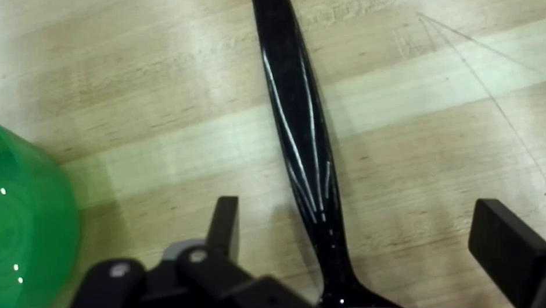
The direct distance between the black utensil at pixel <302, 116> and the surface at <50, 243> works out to 4.8 inches.
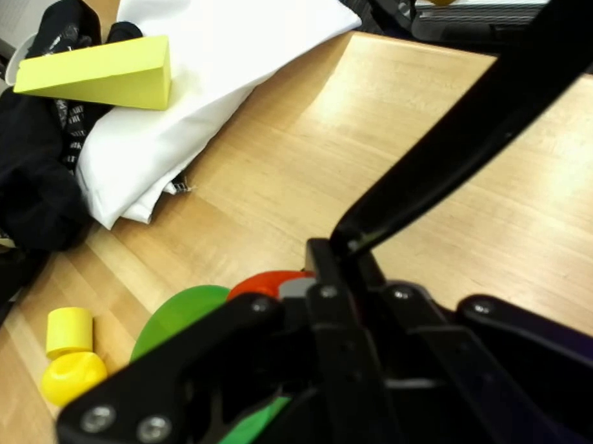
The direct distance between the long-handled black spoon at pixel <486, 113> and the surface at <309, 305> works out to 2.4 inches.
